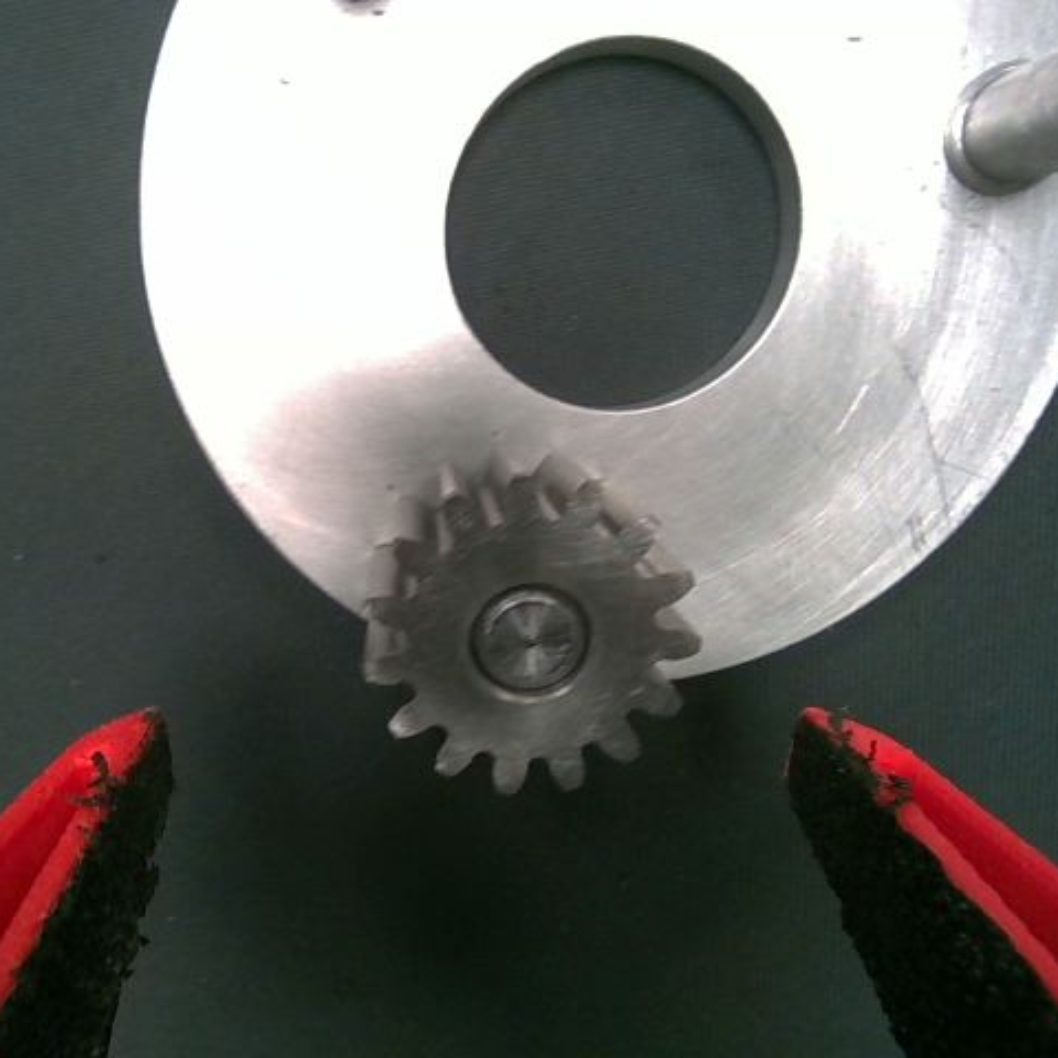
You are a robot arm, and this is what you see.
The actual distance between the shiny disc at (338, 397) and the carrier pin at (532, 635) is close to five centimetres.
